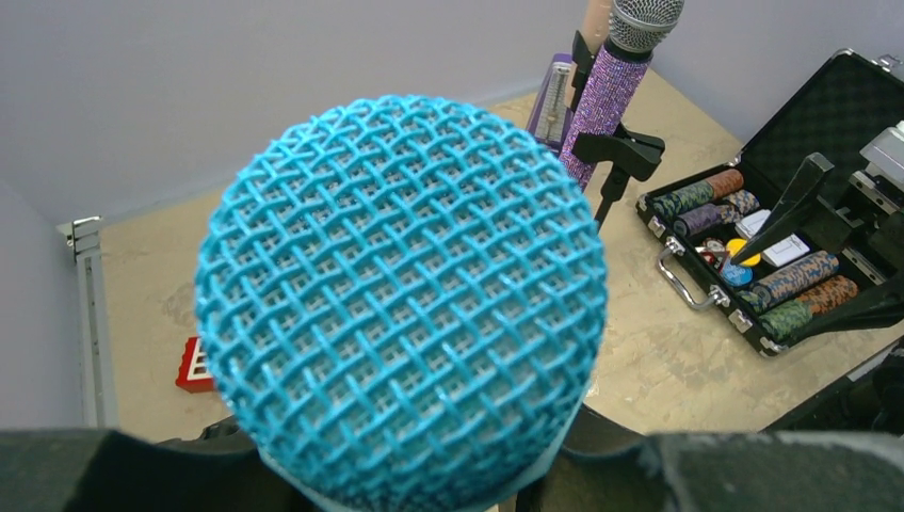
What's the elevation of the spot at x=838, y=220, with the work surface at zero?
290 mm
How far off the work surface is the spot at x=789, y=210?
275 mm
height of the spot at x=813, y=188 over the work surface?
304 mm
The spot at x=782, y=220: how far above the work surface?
264 mm
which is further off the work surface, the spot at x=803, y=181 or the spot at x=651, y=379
The spot at x=803, y=181
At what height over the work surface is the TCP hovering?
448 mm
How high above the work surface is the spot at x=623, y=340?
0 mm
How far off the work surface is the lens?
584 mm
